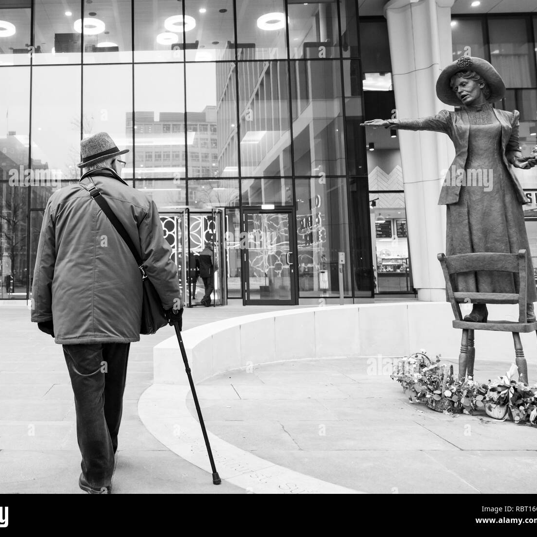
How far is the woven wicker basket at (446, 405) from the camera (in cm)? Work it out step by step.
Edge pixels: (425, 402), (462, 408)
Physical size ≈ 32.3 cm
Apparent size = √((462 − 425)² + (408 − 402)²) = 37 px
Focal length ≈ 480 px
Distance from the camera = focal length × physical size ÷ apparent size = 480 × 32.3 ÷ 37 = 419.0 cm
